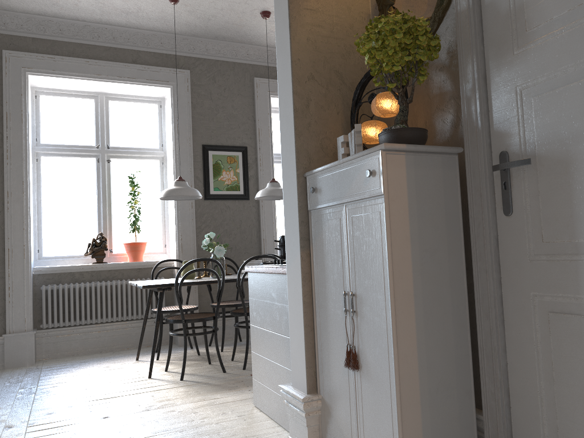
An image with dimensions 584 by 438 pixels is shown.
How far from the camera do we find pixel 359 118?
2.50 metres

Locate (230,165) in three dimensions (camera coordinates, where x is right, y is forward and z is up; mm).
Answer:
(-944, 5700, 602)

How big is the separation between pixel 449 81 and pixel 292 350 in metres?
1.40

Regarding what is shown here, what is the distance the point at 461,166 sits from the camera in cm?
201

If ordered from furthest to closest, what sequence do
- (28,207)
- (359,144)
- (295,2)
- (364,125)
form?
(28,207)
(295,2)
(364,125)
(359,144)

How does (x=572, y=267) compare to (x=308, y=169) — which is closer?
(x=572, y=267)

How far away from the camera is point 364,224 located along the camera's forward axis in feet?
6.19

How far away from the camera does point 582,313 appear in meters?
1.53

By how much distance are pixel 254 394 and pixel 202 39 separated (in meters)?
3.99

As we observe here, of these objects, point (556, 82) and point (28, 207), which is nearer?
point (556, 82)

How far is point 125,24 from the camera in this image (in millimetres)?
5099

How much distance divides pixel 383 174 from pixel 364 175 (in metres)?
0.13

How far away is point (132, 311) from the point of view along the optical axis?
5341mm

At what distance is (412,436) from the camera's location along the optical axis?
5.65 feet

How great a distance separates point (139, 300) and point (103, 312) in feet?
1.18

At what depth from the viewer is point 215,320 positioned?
4.03 meters

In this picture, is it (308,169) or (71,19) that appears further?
(71,19)

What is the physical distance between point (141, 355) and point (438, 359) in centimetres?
383

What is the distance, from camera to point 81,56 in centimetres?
511

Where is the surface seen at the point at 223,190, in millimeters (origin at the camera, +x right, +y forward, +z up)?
(-1012, 5643, 315)

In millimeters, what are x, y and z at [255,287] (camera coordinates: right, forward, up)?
(-351, 3028, -412)

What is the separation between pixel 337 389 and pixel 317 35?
64.1 inches

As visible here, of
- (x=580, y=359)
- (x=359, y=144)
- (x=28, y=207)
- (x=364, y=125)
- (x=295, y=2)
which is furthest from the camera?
(x=28, y=207)
